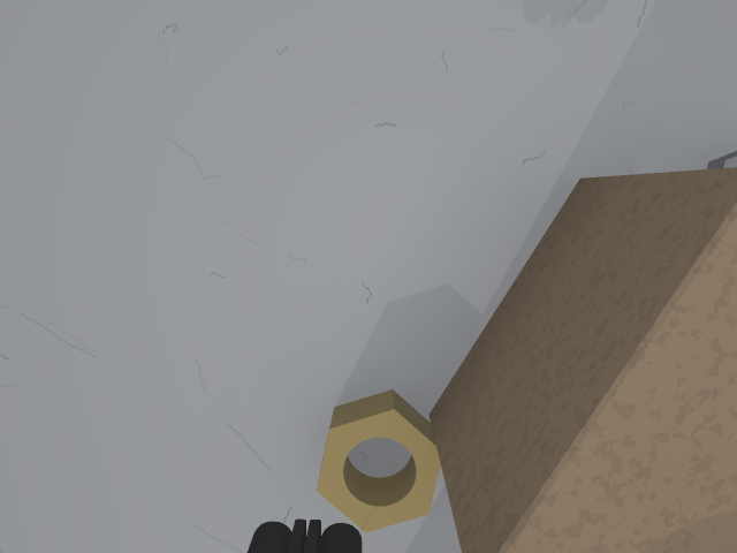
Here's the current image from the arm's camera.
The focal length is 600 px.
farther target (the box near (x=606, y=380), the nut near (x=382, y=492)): the nut
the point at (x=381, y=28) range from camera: 16.6 cm
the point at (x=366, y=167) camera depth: 17.1 cm
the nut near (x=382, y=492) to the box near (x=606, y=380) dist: 9.6 cm
